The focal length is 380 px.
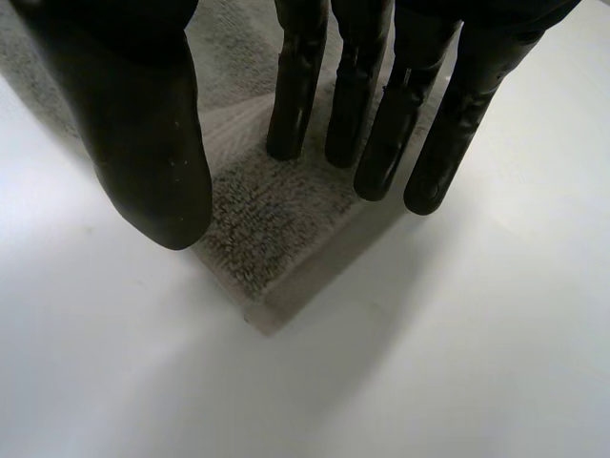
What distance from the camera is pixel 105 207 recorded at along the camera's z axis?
0.17 m
